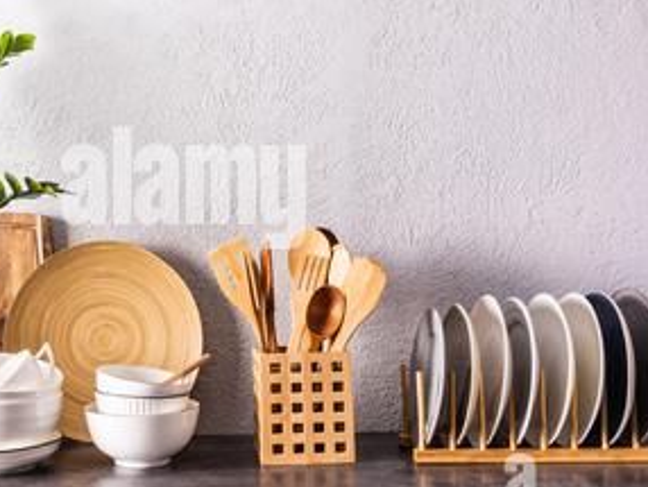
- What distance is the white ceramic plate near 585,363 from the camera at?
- 1.83 m
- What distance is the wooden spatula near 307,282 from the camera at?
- 1.84 m
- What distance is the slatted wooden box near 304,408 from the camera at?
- 1.79 m
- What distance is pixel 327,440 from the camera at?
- 1.79 m
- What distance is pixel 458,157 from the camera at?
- 1.98 m
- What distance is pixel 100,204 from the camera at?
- 1.97 m
